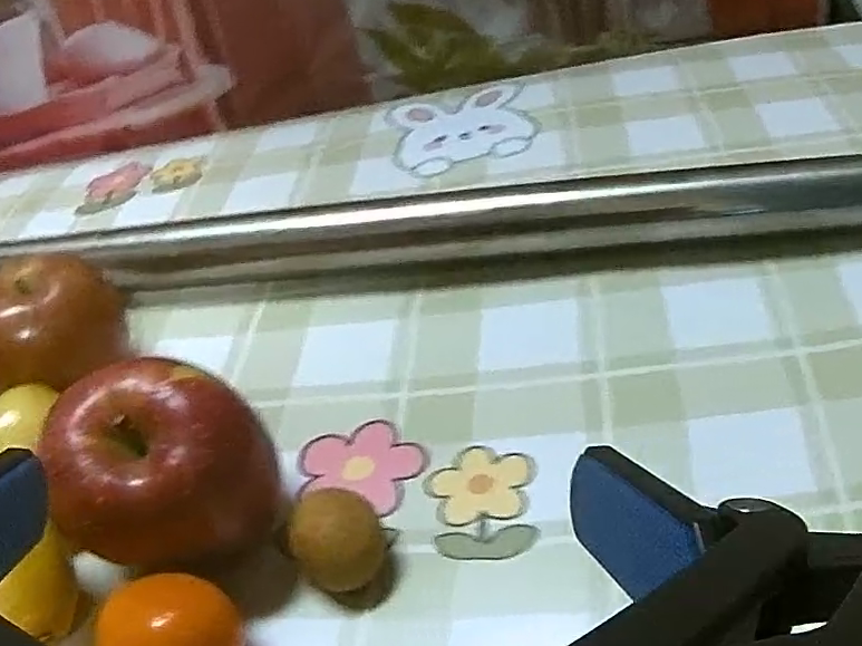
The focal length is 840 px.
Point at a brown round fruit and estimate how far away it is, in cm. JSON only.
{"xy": [338, 537], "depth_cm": 21.2}
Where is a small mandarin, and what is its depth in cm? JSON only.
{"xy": [171, 620], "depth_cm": 19.1}
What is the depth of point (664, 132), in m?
0.358
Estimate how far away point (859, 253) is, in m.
0.254
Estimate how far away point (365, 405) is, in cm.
27.8
